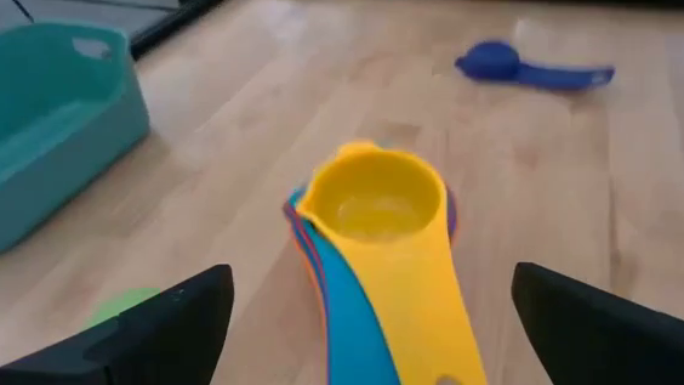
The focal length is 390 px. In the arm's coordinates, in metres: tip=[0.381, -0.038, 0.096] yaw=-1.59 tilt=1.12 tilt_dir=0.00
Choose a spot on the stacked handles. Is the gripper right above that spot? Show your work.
Stacked handles: at (402, 360)
Spot straight below the gripper: (371, 365)
Error right in the image ~ 0.011 m
Error up in the image ~ 0.001 m
Image right, in the arm's axes = (cos(yaw), sin(yaw)) = (cos(-1.59), sin(-1.59)) = (-0.019, -1.000)
Image up, in the arm's axes = (-sin(yaw), cos(yaw)) = (1.000, -0.019)
Move = error right * image right + error up * image up = 0.011 * (-0.019, -1.000) + 0.001 * (1.000, -0.019) = (0.001, -0.011) m
New position = tip + move = (0.381, -0.038) + (0.001, -0.011) = (0.382, -0.049) m
Distance to move = sqrt(0.001**2 + (-0.011)**2) = 0.011 m
Lined up (within 0.02 m)? 0.011 < 0.02, so yes
